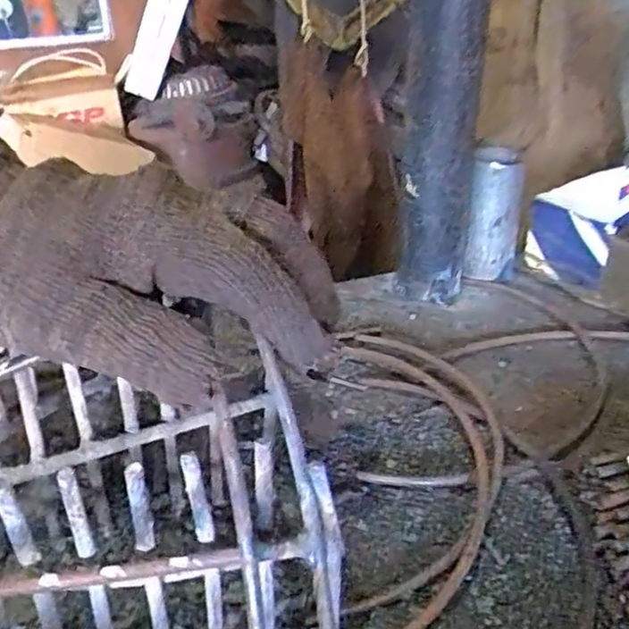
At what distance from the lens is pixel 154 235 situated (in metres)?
0.239

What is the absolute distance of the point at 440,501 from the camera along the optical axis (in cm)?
32.7

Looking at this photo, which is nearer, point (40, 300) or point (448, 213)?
point (40, 300)

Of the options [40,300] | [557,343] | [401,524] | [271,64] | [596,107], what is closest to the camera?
[40,300]

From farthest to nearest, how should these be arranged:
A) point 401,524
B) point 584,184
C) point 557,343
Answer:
point 584,184 → point 557,343 → point 401,524

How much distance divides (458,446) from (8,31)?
7.668 feet

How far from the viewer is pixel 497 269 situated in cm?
50.7

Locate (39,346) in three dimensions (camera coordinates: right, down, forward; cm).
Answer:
(-9.7, 1.1, 23.4)

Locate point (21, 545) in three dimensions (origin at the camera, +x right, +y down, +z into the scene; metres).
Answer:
(-0.094, 0.074, 0.214)

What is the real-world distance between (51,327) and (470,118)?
11.80 inches

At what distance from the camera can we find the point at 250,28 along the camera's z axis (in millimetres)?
1721

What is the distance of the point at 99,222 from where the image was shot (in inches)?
9.22

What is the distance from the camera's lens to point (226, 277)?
0.792 feet

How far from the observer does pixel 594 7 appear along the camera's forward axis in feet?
2.709

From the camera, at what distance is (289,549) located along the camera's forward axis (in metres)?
0.213

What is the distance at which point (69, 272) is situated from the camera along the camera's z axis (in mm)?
229

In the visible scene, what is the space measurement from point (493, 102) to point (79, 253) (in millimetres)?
745

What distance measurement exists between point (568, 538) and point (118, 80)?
124.1 centimetres

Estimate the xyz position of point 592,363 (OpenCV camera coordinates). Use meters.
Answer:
(0.177, 0.031, 0.423)

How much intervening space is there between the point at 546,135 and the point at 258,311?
74.4 centimetres

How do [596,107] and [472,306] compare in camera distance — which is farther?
[596,107]

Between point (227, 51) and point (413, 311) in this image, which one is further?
point (227, 51)

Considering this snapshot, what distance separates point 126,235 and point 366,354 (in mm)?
226
